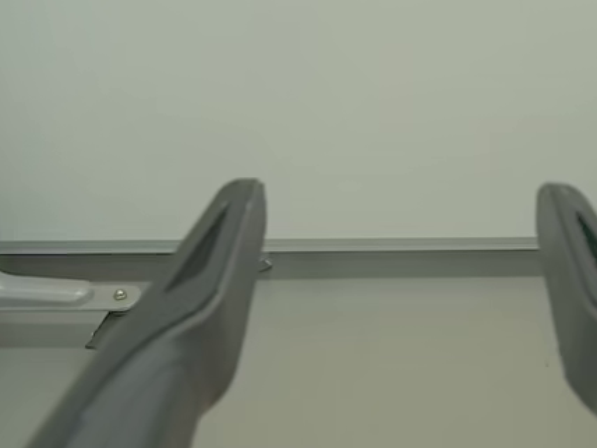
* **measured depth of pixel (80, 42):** 83 centimeters
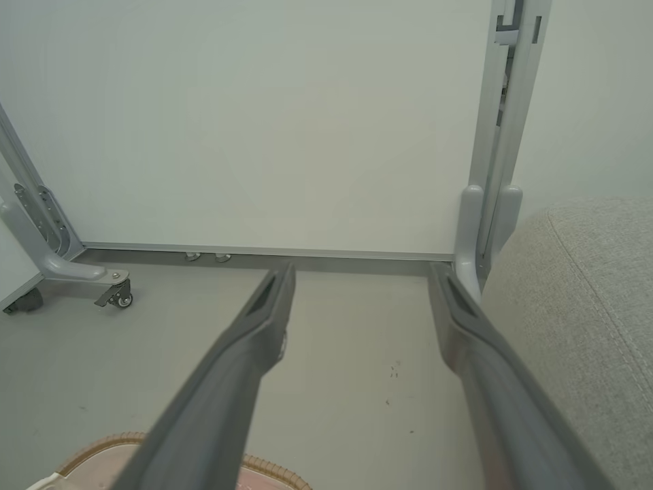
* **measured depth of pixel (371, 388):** 55 centimeters
